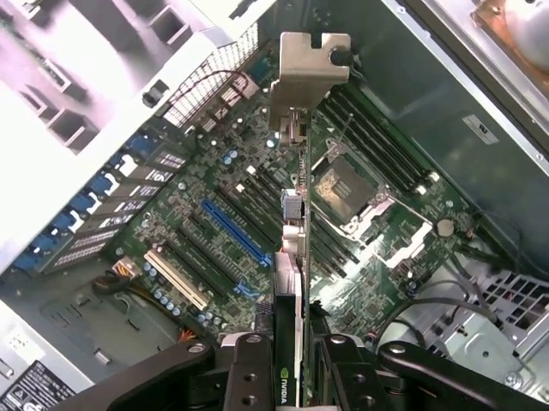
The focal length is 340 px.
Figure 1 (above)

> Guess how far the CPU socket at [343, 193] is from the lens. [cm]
37.4
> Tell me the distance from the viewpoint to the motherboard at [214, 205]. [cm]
36.9
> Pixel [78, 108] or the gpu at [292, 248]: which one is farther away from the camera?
pixel [78, 108]
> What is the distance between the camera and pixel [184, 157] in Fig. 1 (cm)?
34.1
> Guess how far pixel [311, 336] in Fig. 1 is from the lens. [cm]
12.1
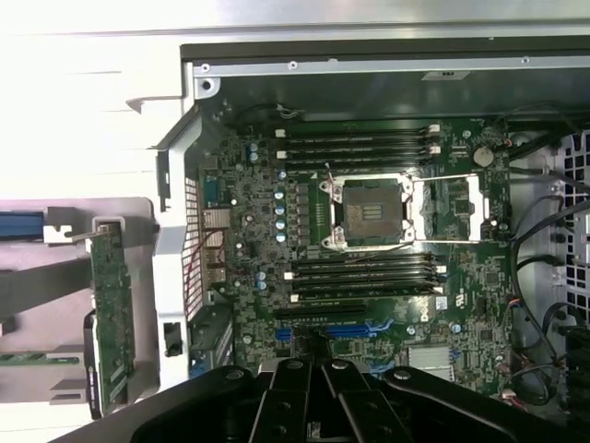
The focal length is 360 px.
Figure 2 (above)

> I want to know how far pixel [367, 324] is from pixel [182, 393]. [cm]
29.2
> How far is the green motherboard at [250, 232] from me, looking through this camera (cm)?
35.6
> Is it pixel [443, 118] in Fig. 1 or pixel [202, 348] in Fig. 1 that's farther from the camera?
pixel [443, 118] in Fig. 1
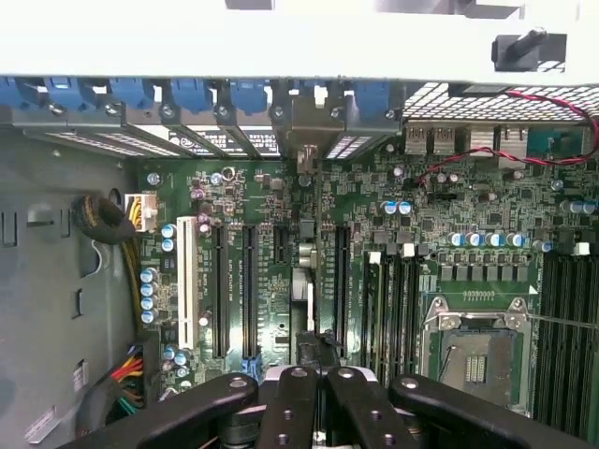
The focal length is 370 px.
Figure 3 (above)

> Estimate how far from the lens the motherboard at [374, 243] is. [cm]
24.6
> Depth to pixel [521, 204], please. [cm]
24.8
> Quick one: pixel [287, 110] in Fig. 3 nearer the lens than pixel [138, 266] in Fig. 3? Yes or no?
Yes
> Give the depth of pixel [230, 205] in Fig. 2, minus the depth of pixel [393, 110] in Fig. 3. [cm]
22.0
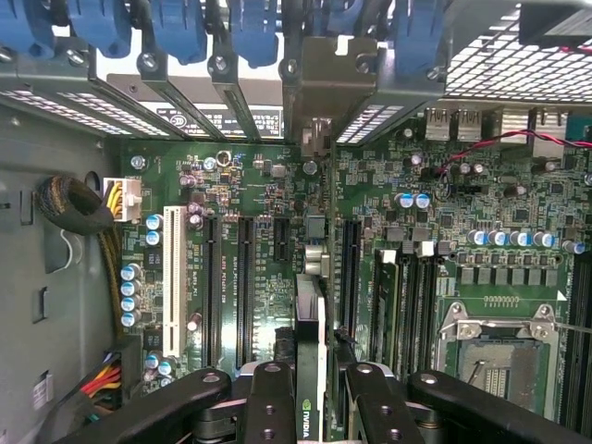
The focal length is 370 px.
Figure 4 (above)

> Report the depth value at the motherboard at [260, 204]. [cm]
21.5
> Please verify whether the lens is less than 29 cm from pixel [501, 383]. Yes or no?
Yes
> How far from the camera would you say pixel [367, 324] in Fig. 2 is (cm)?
35.8
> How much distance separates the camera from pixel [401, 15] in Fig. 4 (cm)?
8.9
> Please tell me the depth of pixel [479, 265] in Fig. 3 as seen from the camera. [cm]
25.0
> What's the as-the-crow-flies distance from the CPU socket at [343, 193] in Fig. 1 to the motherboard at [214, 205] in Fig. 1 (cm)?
14.2
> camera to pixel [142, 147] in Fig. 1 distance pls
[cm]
25.3
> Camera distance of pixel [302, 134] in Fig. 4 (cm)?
17.6
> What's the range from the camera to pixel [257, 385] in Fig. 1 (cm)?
8.0
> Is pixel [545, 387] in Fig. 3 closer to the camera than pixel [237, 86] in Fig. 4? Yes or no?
No
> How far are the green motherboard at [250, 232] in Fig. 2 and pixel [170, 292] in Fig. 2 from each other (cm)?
15.5
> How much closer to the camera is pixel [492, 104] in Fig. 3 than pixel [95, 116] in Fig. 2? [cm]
19.7
